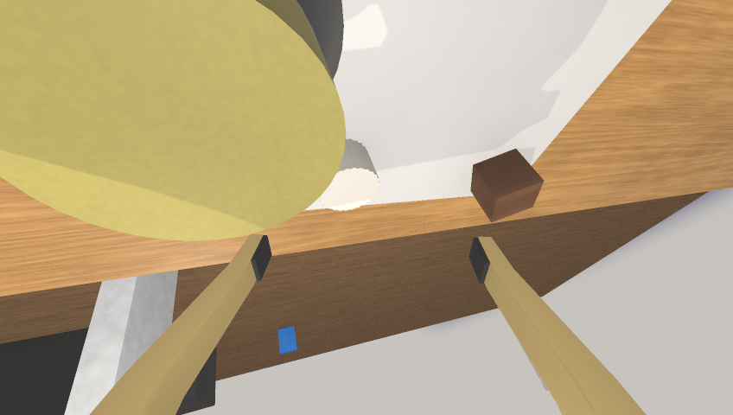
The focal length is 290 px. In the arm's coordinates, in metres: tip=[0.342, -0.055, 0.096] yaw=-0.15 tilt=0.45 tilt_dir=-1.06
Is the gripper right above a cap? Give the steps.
Cap: at (352, 180)
Going straight down, the gripper lands at: (352, 192)
Error right in the picture ~ 0.000 m
Error up in the picture ~ 0.009 m
Picture right, in the arm's axes = (cos(yaw), sin(yaw)) = (cos(-0.15), sin(-0.15)) = (0.989, -0.149)
Picture up, in the arm's axes = (-sin(yaw), cos(yaw)) = (0.149, 0.989)
Move = error right * picture right + error up * picture up = 0.000 * (0.989, -0.149) + 0.009 * (0.149, 0.989) = (0.001, 0.009) m
New position = tip + move = (0.342, -0.055) + (0.001, 0.009) = (0.343, -0.046) m
Distance to move = sqrt(0.001**2 + 0.009**2) = 0.009 m
Lined up (within 0.02 m)? 0.009 < 0.02, so yes
